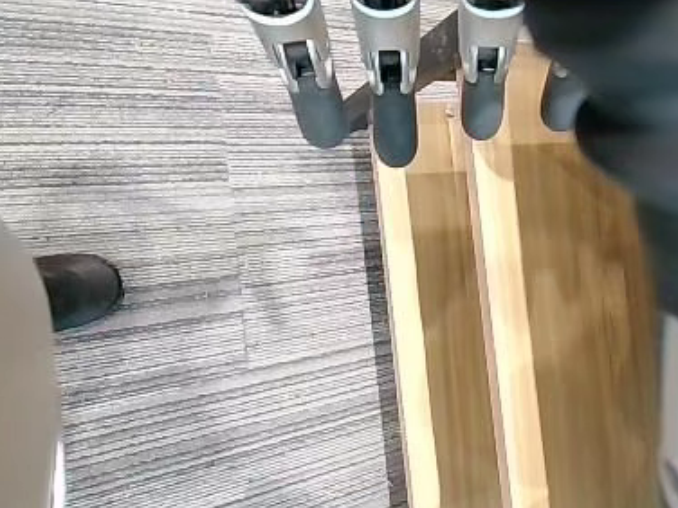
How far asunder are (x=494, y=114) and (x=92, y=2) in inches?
19.61

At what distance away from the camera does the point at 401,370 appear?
53.7 centimetres

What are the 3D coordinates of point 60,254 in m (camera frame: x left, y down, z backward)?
(0.239, -0.001, -0.521)

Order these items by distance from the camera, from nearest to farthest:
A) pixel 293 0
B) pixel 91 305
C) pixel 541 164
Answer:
pixel 293 0
pixel 541 164
pixel 91 305

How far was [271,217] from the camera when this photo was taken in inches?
23.25

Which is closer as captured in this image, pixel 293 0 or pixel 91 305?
pixel 293 0

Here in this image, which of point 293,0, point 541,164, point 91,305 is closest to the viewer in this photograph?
point 293,0

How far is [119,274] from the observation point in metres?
0.544

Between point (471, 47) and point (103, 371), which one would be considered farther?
point (103, 371)

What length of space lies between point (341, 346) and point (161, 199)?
242 millimetres

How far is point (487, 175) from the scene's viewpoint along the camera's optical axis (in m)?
0.353

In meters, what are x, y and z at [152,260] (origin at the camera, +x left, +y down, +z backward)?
(0.174, 0.004, -0.553)

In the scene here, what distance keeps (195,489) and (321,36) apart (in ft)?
1.745

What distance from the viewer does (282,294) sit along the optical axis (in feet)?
1.952

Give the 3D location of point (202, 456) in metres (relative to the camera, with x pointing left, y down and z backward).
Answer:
(0.129, 0.197, -0.570)

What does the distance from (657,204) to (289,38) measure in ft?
0.322

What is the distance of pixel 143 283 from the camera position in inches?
21.67

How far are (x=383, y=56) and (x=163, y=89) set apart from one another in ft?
1.536

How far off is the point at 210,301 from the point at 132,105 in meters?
0.202

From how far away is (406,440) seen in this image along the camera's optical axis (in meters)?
0.542

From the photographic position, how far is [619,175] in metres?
0.058

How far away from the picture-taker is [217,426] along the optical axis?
57.4 centimetres

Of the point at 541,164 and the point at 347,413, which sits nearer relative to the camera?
the point at 541,164
